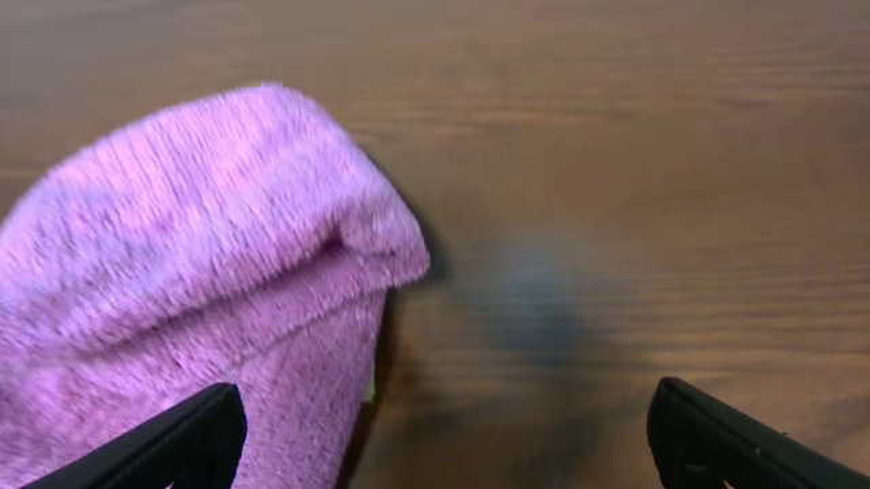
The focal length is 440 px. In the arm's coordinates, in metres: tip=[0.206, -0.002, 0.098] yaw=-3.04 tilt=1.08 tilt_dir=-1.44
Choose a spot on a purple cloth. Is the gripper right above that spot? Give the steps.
Purple cloth: at (210, 245)
Spot straight below the gripper: (450, 476)
Error right in the image ≈ -0.087 m
Error up in the image ≈ 0.066 m
Image right, in the arm's axes = (cos(yaw), sin(yaw)) = (cos(-3.04), sin(-3.04)) = (-0.995, -0.101)
Image up, in the arm's axes = (-sin(yaw), cos(yaw)) = (0.101, -0.995)
Move = error right × image right + error up × image up = -0.087 × (-0.995, -0.101) + 0.066 × (0.101, -0.995) = (0.093, -0.057) m
Goal = tip + move = (0.206, -0.002) + (0.093, -0.057) = (0.299, -0.059) m
Distance to move = √(0.093² + (-0.057)²) = 0.109 m
Lined up (within 0.02 m)? 0.109 ≥ 0.02, so no
